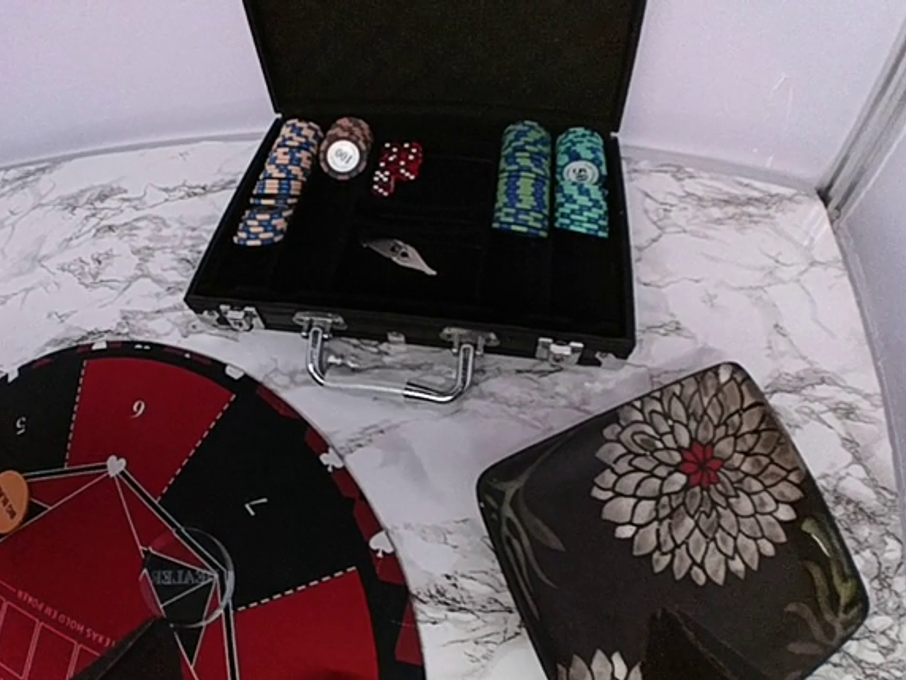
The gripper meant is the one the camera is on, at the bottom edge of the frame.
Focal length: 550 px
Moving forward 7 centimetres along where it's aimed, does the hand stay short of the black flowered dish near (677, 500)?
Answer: Yes
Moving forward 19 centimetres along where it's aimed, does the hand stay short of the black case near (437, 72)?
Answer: Yes
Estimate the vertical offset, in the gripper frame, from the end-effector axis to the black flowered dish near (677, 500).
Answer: Down 10.2 centimetres
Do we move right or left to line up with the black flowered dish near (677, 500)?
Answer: right
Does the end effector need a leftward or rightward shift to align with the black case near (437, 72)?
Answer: right
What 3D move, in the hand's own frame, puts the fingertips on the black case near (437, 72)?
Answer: Right 2.5 centimetres; up 13.5 centimetres; forward 39.5 centimetres
